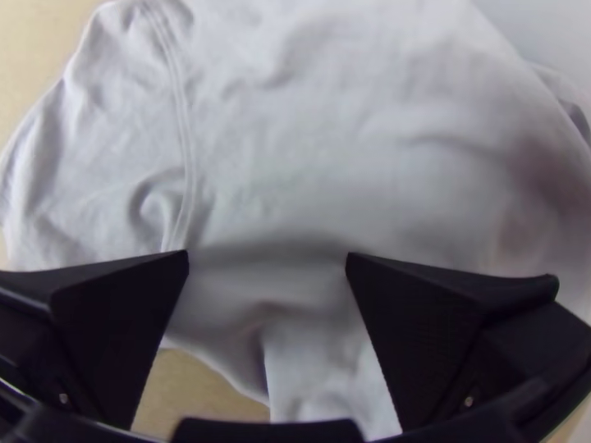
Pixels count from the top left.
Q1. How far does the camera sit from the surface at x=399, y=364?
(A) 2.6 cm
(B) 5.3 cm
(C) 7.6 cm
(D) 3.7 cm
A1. (C)

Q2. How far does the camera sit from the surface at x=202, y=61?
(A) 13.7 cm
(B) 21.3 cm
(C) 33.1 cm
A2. (A)

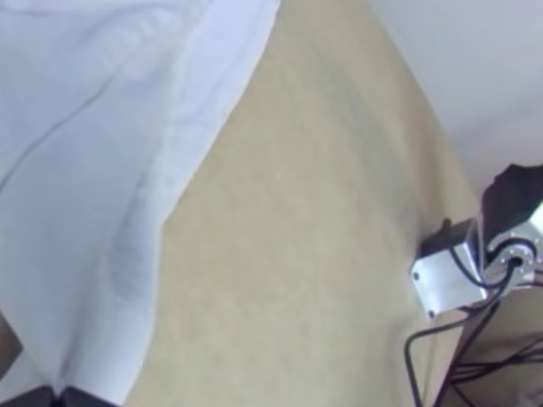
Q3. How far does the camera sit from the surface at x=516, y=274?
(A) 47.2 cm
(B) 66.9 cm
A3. (A)

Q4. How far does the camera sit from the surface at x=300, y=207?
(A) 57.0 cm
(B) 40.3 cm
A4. (B)

